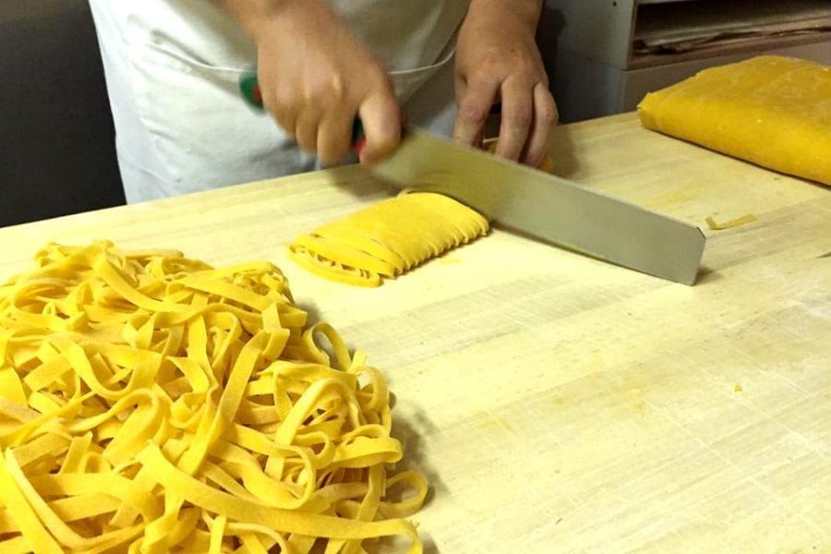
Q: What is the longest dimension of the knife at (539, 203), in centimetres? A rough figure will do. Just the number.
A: 39
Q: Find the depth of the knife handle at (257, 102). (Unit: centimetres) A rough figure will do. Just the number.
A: 114
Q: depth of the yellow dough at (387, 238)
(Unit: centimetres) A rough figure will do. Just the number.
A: 98
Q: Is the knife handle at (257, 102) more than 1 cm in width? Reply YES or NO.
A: YES
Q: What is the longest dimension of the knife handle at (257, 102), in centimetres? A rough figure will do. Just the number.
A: 13
